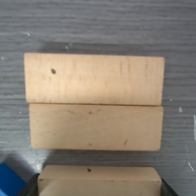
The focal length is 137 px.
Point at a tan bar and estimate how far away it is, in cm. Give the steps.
Location: (98, 193)
Edges: (38, 190), (160, 192)
Size in pixels = √((160 - 38)² + (192 - 190)²) = 122 px
Real size ≈ 7.1 cm
Depth = focal length × real size / size in pixels = 137 × 7.1 / 122 = 8.0 cm
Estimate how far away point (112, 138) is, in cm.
7.5
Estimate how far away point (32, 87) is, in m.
0.07
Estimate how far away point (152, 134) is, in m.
0.07
